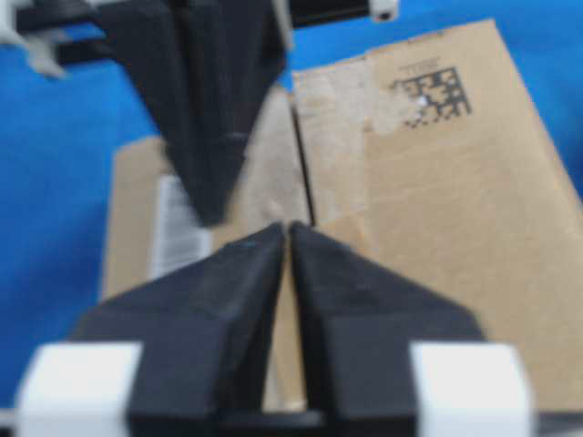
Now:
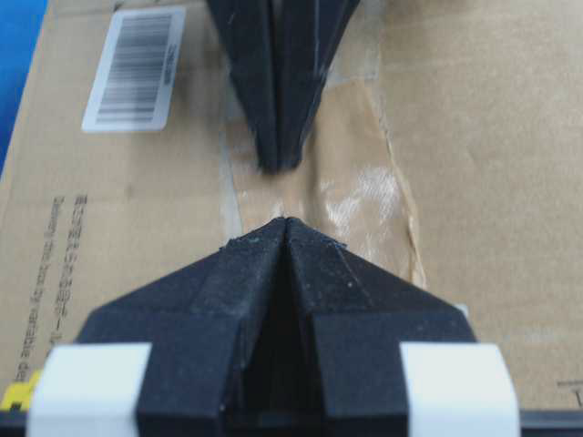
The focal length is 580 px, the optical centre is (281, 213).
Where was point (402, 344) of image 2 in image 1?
on the gripper
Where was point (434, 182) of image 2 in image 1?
hidden
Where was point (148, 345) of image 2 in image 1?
on the gripper
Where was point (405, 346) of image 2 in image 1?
on the gripper
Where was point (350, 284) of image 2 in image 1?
on the gripper
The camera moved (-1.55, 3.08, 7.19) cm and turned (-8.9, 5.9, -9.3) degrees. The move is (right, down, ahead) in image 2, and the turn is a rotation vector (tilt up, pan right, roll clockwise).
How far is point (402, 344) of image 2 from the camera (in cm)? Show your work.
Match in image 1: it moves with the camera, so can't triangulate
Depth by eye ≈ 6.8 cm
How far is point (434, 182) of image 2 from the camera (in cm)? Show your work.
Match in image 1: hidden, so can't triangulate
Depth by eye ≈ 13.1 cm
